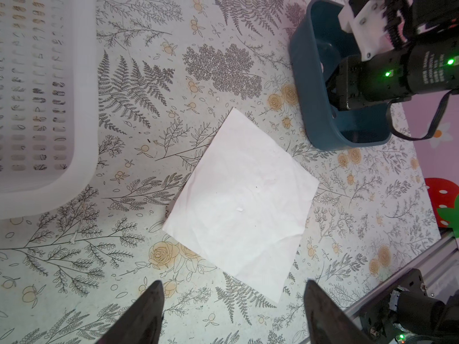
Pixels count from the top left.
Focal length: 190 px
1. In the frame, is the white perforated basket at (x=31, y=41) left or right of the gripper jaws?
left
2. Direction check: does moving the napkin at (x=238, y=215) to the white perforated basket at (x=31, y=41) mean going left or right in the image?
left
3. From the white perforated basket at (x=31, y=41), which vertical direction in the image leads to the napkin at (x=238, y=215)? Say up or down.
down
